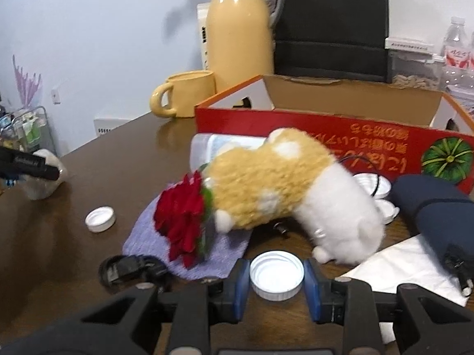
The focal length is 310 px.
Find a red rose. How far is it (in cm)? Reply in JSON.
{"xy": [181, 206], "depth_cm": 19.0}
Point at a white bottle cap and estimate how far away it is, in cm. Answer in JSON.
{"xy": [101, 219], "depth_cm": 25.4}
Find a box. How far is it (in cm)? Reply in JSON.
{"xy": [406, 130], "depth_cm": 27.4}
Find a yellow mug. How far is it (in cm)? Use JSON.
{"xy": [185, 89], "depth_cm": 52.0}
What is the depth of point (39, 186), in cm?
29.7
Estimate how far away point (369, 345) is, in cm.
6.1
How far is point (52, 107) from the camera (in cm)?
134.6
